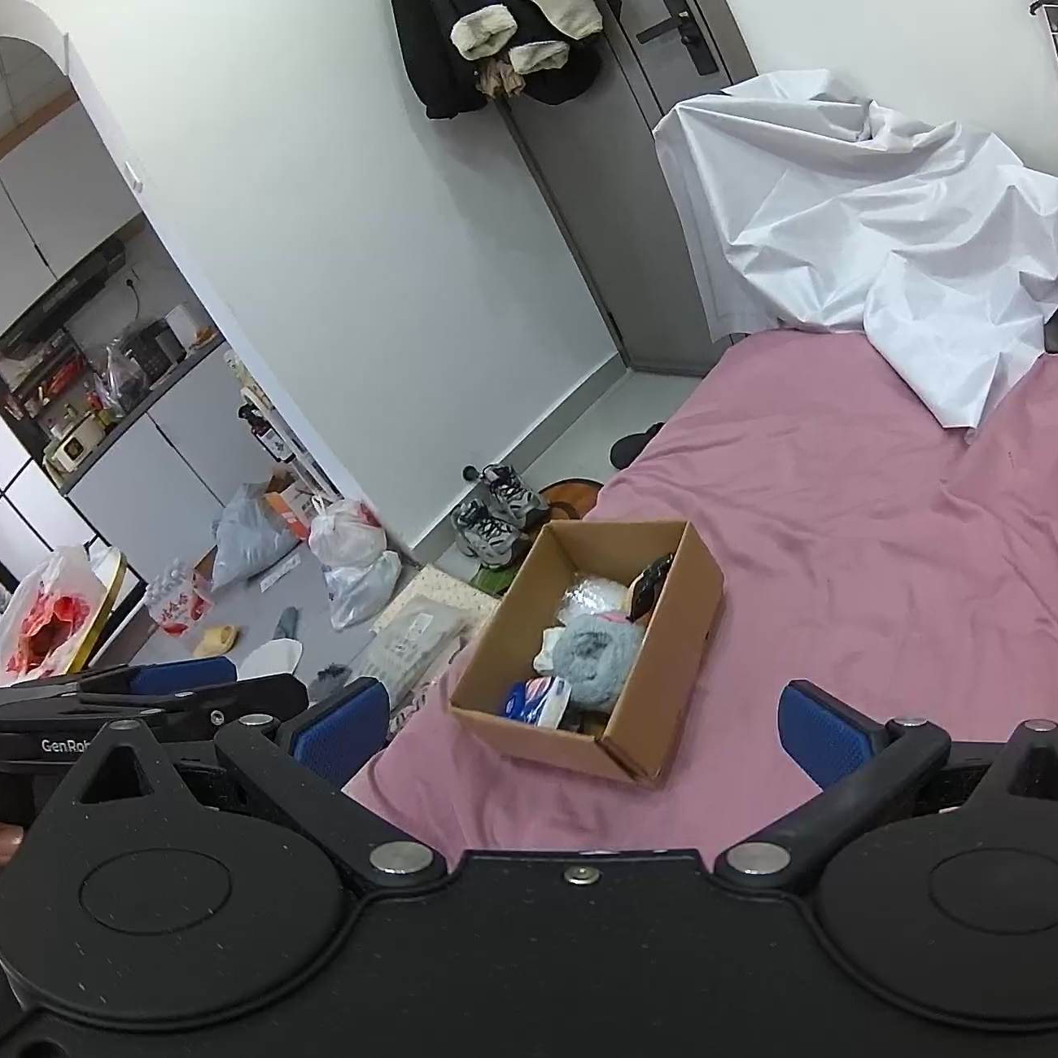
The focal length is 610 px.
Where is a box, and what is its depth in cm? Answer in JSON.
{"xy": [635, 751], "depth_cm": 40.6}
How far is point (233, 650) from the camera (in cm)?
180.2
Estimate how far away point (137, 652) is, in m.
2.17
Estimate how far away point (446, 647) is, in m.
1.29
